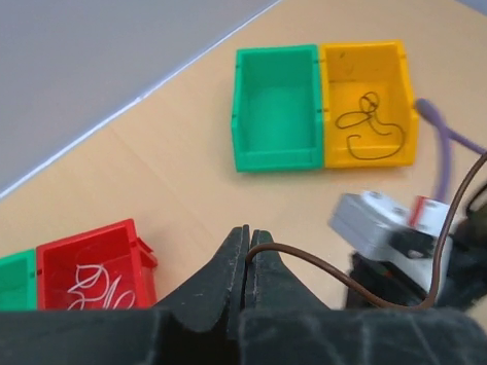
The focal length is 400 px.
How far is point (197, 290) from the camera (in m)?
0.088
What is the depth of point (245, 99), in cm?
59.5
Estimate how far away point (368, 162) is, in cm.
53.8
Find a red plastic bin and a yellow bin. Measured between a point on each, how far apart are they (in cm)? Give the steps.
Red plastic bin: pixel (101, 268), depth ≈ 50.5 cm
Yellow bin: pixel (371, 115), depth ≈ 60.1 cm
Offset in the image plane ≈ 42.1 cm
Depth offset = 60.1 - 50.5 = 9.6 cm
Straight-line distance = sqrt(offset in the image plane^2 + depth offset^2) = sqrt(42.1^2 + 9.6^2) = 43.2 cm
